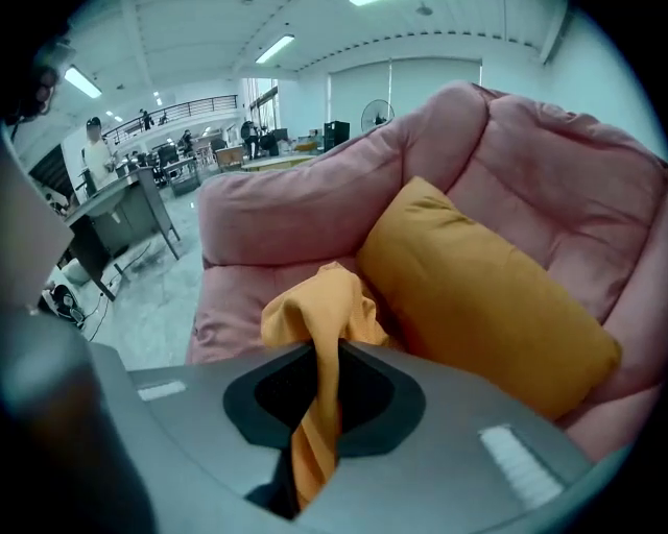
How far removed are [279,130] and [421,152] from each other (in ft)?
18.259

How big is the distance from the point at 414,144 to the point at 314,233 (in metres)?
0.266

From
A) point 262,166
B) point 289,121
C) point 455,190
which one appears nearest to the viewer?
point 455,190

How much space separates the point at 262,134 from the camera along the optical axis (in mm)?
4088

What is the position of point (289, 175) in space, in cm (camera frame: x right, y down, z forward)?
(-7.8, -16.1, 25.6)

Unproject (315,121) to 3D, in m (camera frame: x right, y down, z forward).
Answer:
(-0.472, -3.892, 3.392)

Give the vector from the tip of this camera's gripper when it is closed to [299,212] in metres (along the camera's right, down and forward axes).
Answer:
(-0.052, -0.144, 0.153)

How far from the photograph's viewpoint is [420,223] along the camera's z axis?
188 mm

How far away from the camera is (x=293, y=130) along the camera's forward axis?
391.6 centimetres

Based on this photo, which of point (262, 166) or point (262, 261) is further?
point (262, 166)

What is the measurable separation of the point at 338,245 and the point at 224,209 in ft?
0.724

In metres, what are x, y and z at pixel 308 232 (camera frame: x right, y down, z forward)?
(-0.044, -0.059, 0.278)

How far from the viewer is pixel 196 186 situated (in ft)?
9.498

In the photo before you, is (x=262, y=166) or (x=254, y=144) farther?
(x=254, y=144)

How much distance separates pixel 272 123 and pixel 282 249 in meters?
6.398

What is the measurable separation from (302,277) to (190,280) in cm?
113.5

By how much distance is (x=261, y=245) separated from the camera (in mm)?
275

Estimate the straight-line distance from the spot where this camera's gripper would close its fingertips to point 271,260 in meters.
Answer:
0.225

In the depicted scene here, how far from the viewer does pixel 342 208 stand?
266 millimetres

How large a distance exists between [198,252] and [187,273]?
10.19 inches

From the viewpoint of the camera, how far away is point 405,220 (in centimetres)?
20.6

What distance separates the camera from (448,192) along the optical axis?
252 millimetres

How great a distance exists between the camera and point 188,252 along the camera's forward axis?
1.112 metres

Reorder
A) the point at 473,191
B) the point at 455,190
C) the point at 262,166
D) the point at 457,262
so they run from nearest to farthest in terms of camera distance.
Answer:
1. the point at 457,262
2. the point at 473,191
3. the point at 455,190
4. the point at 262,166

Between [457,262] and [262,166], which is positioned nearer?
[457,262]

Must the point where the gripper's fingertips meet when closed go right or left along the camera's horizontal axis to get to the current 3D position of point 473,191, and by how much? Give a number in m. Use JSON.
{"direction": "right", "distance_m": 0.259}
